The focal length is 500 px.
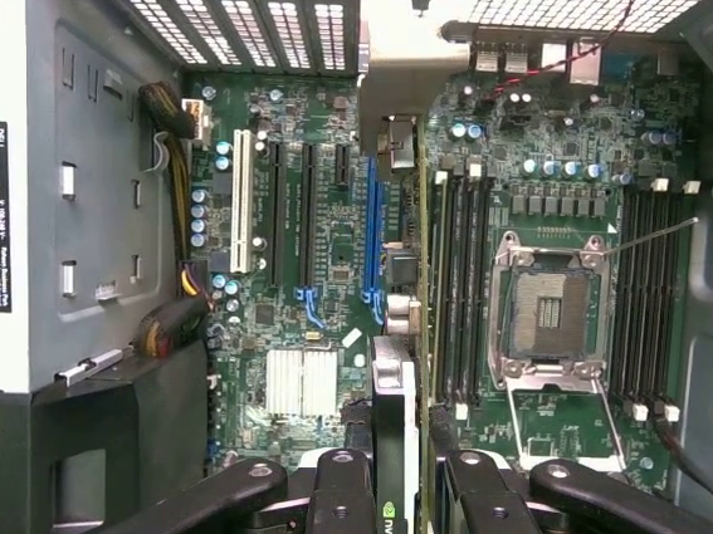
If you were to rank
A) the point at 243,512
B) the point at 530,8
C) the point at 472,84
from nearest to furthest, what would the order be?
the point at 243,512 < the point at 530,8 < the point at 472,84

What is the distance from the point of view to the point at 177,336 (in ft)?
0.852

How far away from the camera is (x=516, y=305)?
0.315 metres

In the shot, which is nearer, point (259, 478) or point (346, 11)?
point (259, 478)

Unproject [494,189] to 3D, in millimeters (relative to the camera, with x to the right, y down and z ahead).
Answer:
(88, -49, 312)

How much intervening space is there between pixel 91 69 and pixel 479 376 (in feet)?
0.880

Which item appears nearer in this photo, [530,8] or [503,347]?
[530,8]

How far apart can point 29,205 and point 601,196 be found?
12.01 inches

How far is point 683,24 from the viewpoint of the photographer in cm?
25.8

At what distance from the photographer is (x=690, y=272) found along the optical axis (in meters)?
0.316

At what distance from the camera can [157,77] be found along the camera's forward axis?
0.896 feet

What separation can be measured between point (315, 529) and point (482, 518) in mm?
28

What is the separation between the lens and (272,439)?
0.321 m

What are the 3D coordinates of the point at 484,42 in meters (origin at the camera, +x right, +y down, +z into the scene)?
(0.076, -0.132, 0.289)

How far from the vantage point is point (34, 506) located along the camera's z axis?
17.6cm

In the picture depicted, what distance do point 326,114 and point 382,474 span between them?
0.238 metres

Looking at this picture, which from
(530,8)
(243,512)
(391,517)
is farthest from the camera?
(530,8)

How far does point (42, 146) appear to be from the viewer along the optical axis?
0.582ft

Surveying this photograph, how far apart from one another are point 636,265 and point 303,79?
0.242 metres

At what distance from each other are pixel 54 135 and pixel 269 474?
15.6 cm

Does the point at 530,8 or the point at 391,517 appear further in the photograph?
the point at 530,8

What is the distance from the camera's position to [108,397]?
0.640ft

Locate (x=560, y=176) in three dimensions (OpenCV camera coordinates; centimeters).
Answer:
(13.0, -5.8, 31.2)
